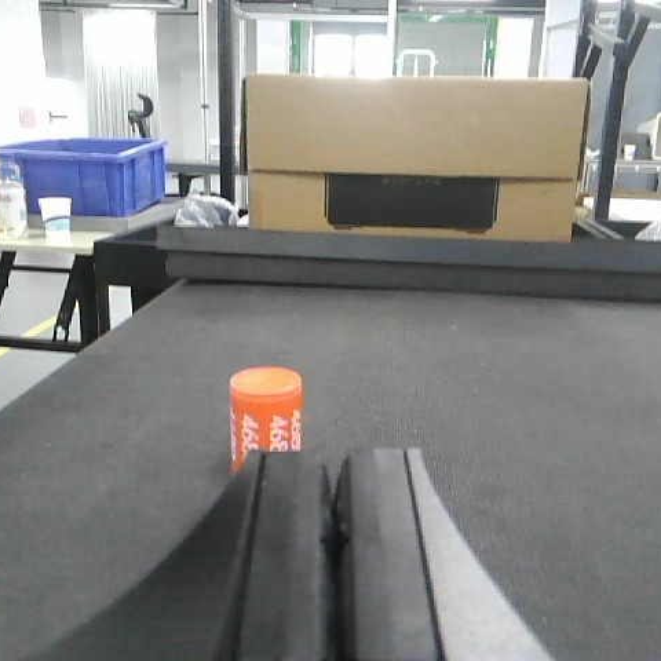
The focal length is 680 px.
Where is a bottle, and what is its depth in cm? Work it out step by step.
Pixel: (11, 214)
Edges: (7, 162), (12, 237)
Span in the image = sqrt((12 - 7)**2 + (237 - 162)**2) = 75 px
Physical span ~ 16.2 cm
Distance from the camera = focal length * physical span / span in the image = 680 * 16.2 / 75 = 146.9 cm
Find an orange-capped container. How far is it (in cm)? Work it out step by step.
Pixel: (265, 393)
Edges: (232, 419), (300, 419)
Span in the image = 300 - 232 = 68 px
Physical span ~ 4.3 cm
Distance from the camera = focal length * physical span / span in the image = 680 * 4.3 / 68 = 43.0 cm
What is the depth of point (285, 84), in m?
0.93
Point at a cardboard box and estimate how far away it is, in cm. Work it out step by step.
Pixel: (417, 157)
Edges: (246, 153), (579, 160)
Span in the image = sqrt((579 - 246)**2 + (160 - 153)**2) = 333 px
Physical span ~ 47.0 cm
Distance from the camera = focal length * physical span / span in the image = 680 * 47.0 / 333 = 96.0 cm
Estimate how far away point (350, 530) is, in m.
0.09
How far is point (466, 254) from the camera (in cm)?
94.7
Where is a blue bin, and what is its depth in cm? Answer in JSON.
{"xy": [109, 175], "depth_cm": 159.9}
